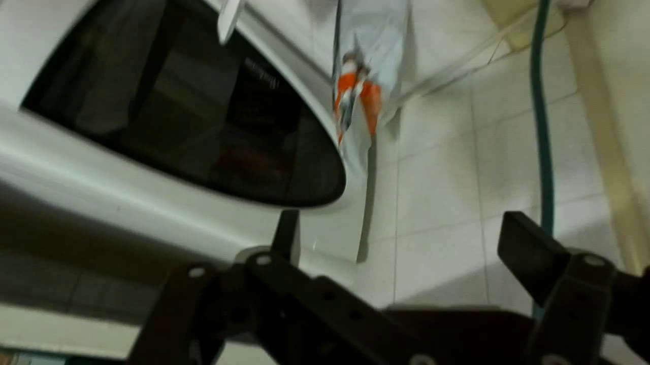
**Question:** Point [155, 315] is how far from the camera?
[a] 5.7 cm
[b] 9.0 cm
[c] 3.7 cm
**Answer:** b

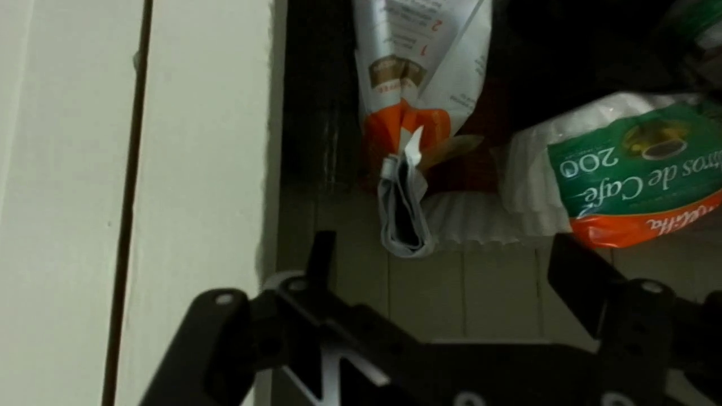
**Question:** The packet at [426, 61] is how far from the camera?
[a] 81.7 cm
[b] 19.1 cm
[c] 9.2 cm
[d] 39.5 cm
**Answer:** b

